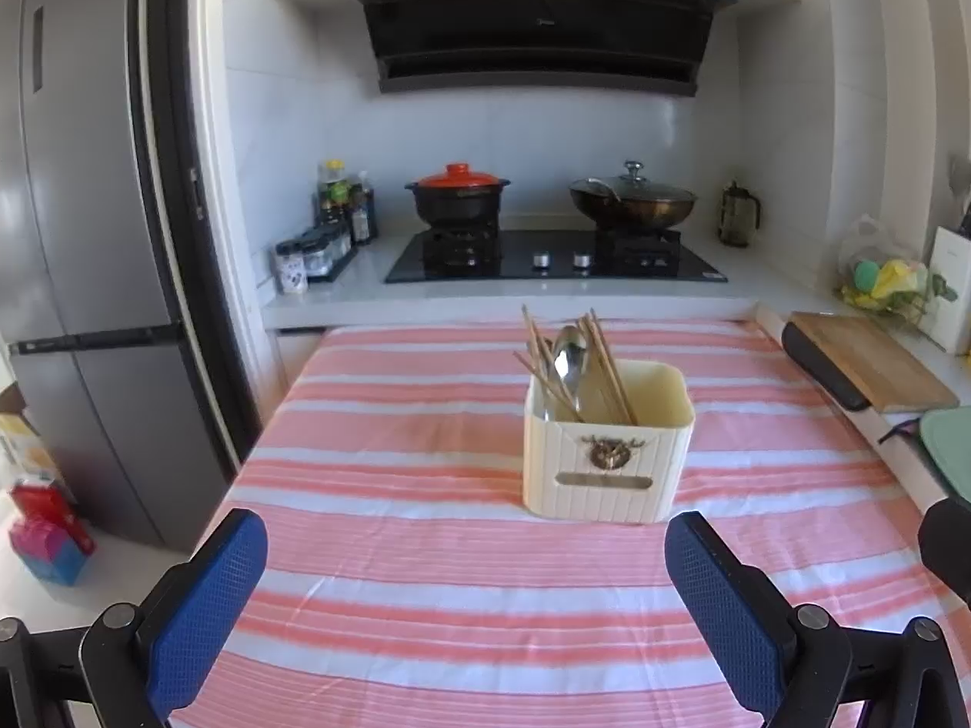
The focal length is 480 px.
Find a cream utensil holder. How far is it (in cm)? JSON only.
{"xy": [581, 472], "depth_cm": 43.9}
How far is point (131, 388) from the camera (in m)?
0.973
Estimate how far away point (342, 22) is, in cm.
108.1
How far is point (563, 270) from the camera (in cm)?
100.1
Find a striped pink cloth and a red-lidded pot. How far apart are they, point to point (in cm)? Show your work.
Striped pink cloth: pixel (431, 645), depth ~ 35.6 cm
Red-lidded pot: pixel (457, 197), depth ~ 101.9 cm
Gap across the image ~ 63.3 cm
Depth gap = 101.9 - 35.6 = 66.3 cm
Distance = sqrt(gap across the image**2 + depth gap**2) = sqrt(63.3**2 + 66.3**2) = 91.7 cm
